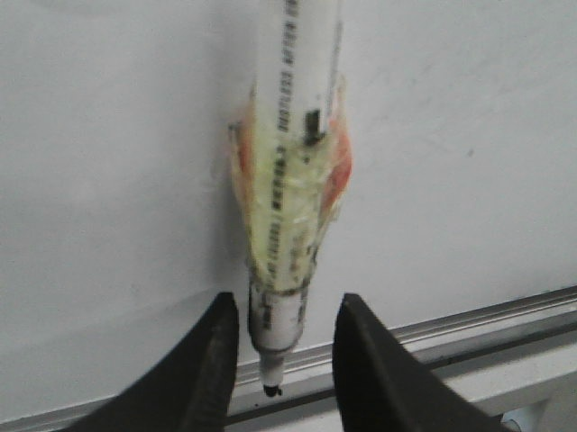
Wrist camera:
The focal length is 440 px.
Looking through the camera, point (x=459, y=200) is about 14 cm away.
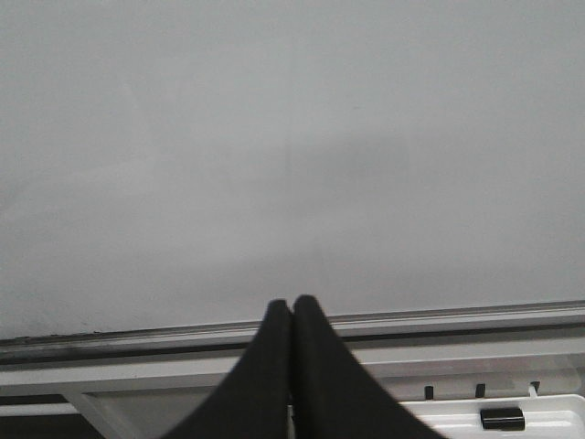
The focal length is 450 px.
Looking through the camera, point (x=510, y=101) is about 20 cm away.
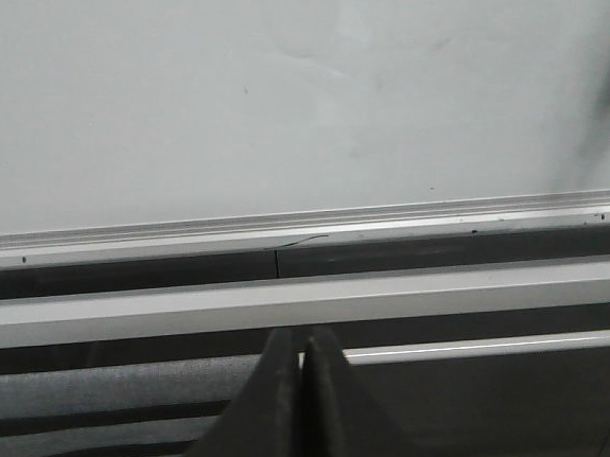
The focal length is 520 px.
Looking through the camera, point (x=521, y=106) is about 23 cm away.
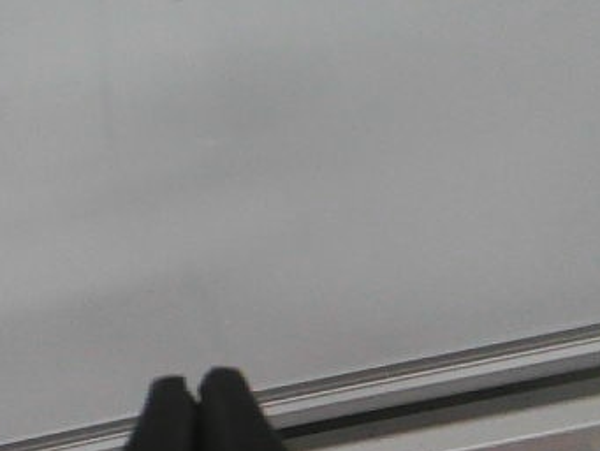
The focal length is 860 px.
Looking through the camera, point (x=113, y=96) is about 22 cm away.
